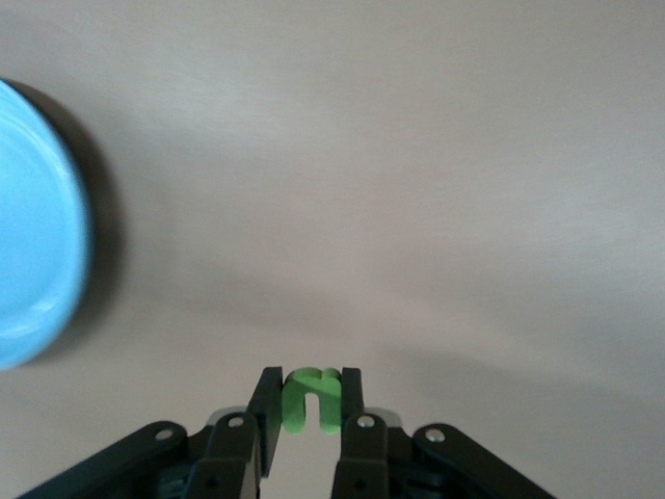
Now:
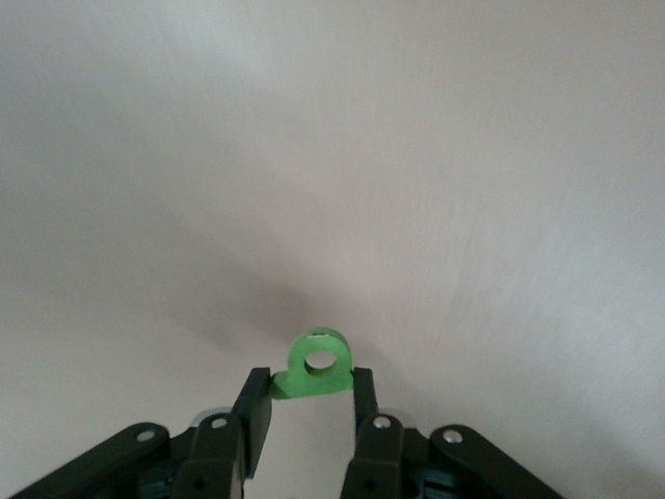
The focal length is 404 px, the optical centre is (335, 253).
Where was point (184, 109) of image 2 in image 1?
[329, 341]
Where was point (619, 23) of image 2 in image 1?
[621, 190]
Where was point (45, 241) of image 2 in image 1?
hidden
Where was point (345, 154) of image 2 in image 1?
[450, 337]
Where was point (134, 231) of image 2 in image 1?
[320, 428]
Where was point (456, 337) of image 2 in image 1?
[577, 438]
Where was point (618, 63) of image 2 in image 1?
[632, 216]
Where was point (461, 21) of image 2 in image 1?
[504, 225]
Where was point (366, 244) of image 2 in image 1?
[486, 393]
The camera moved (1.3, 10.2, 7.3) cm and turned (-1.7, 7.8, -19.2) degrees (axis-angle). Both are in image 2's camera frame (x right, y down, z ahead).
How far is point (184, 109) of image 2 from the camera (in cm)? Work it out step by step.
Same point in image 1: (329, 341)
Lens distortion: small
Corrected for the turn = (329, 341) rotated by (1.7, -7.8, 19.2) degrees = (248, 314)
Shift in y = 314 - 109 = 205 px
Pixels from centre = 314 - 253 = 61 px
Depth = (focal length * move down - pixels from centre * move ahead) / shift = (404 * 10.2 - 61 * 7.3) / 205 = (4120.8 - 445.3) / 205 = 3675.5 / 205 = 17.9 cm
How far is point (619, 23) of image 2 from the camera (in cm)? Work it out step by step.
Same point in image 1: (621, 190)
Lens distortion: small
Corrected for the turn = (621, 190) rotated by (1.7, -7.8, 19.2) degrees = (553, 265)
Shift in y = 265 - 23 = 242 px
Pixels from centre = 265 - 253 = 12 px
Depth = (focal length * move down - pixels from centre * move ahead) / shift = (404 * 10.2 - 12 * 7.3) / 242 = (4120.8 - 87.6) / 242 = 4033.2 / 242 = 16.7 cm
